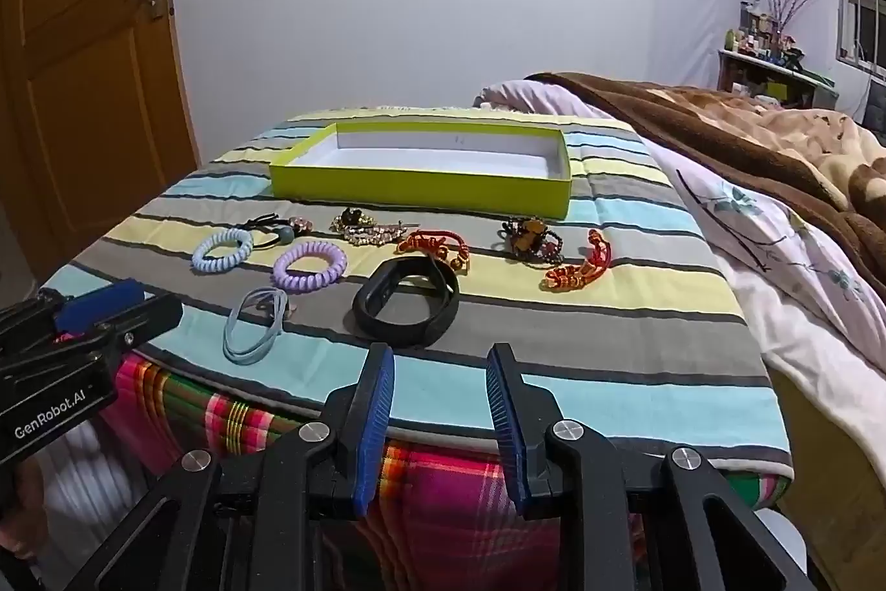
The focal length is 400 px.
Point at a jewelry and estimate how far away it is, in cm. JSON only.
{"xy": [316, 246], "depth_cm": 28.0}
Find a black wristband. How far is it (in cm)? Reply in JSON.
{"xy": [380, 287], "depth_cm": 23.0}
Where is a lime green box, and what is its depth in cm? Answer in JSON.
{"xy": [448, 179], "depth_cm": 31.8}
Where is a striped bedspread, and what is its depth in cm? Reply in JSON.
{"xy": [649, 354], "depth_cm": 18.9}
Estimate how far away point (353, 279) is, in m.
0.254
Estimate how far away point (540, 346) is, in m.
0.201
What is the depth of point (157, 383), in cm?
17.7
